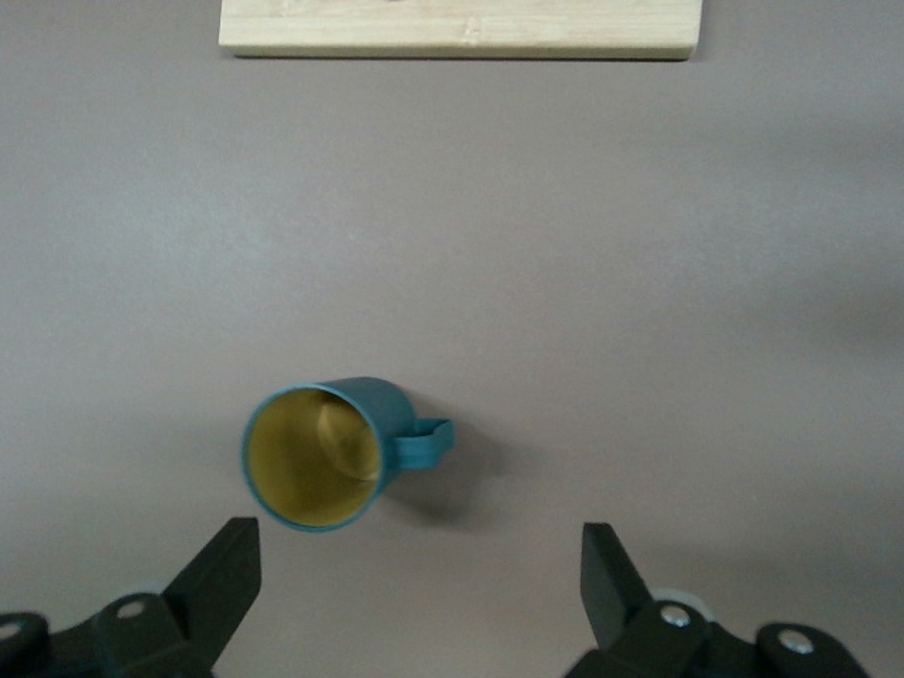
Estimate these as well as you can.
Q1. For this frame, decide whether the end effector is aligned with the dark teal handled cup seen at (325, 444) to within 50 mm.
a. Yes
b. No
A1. b. No

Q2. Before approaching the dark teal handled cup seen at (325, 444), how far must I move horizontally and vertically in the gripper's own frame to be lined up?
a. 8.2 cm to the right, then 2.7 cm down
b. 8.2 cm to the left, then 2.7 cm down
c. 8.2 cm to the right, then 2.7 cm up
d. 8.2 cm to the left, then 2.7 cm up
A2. b. 8.2 cm to the left, then 2.7 cm down

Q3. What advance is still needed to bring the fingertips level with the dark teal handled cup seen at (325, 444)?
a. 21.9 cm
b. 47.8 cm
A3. a. 21.9 cm

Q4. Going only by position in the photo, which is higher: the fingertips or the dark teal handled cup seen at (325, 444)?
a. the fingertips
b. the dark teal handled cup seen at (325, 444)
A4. b. the dark teal handled cup seen at (325, 444)

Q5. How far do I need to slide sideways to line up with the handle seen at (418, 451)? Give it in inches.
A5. 0.4 in to the left

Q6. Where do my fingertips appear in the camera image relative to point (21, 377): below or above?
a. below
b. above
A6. a. below

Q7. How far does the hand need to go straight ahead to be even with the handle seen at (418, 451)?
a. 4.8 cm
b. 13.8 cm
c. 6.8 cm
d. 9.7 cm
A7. b. 13.8 cm

